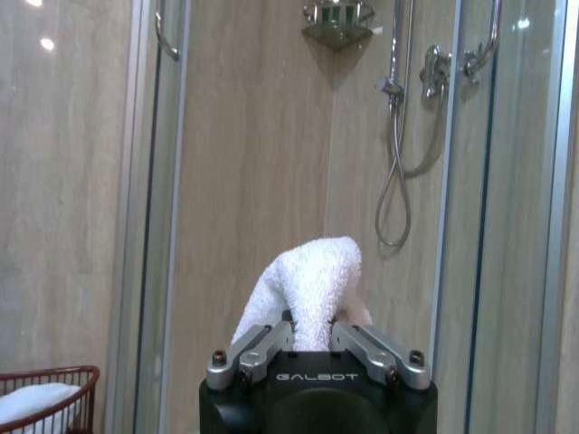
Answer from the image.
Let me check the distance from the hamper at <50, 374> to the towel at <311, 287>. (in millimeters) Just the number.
1006

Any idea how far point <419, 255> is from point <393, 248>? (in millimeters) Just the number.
105

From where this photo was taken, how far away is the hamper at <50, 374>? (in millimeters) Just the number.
847

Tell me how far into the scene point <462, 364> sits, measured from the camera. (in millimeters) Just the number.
870

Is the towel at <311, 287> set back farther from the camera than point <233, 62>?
no

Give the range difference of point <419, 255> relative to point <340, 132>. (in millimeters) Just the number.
-341

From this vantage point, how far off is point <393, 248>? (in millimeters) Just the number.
1101

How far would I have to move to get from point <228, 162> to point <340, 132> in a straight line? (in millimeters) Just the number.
534

